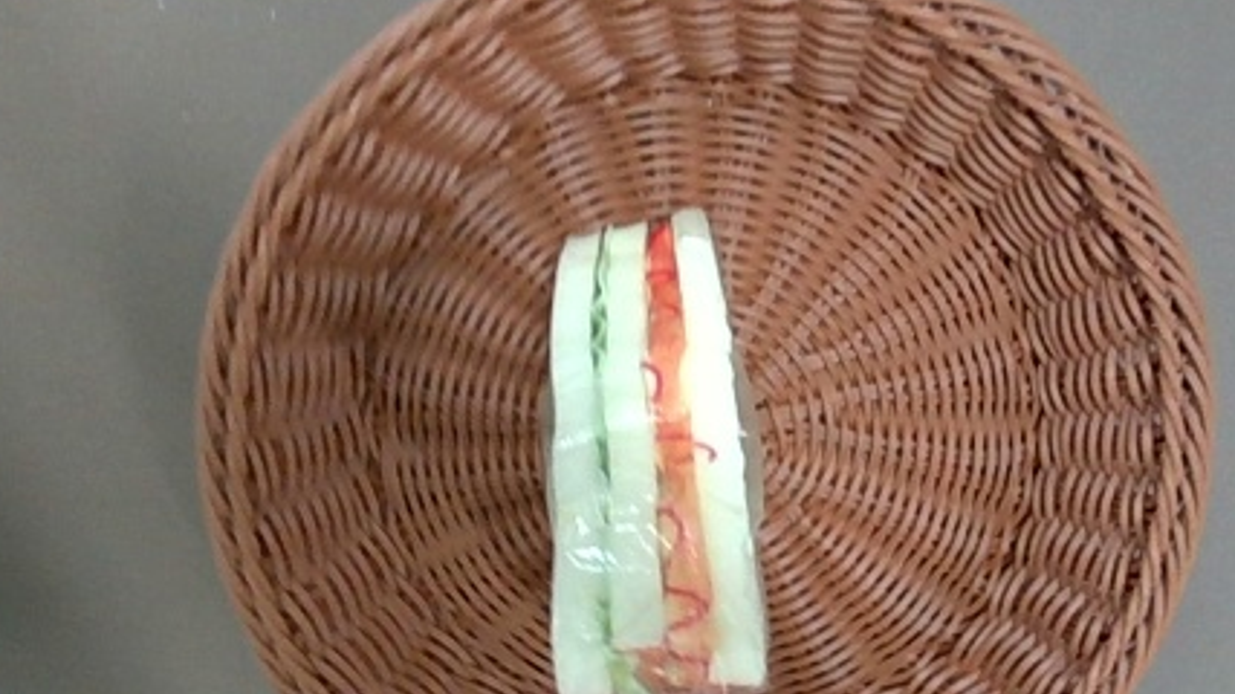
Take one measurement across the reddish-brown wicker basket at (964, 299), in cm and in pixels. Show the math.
Real size ~ 29.1 cm
Edges: (201, 419), (1210, 419)
Apparent size = 1210 - 201 = 1009 px
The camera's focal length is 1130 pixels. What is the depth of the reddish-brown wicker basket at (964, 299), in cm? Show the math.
Distance from the camera = focal length * real size / apparent size = 1130 * 29.1 / 1009 = 32.6 cm
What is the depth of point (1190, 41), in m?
0.366
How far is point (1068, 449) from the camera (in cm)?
35.5
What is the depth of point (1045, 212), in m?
0.335
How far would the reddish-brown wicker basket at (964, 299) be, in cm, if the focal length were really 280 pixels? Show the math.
Distance from the camera = focal length * real size / apparent size = 280 * 29.1 / 1009 = 8.1 cm
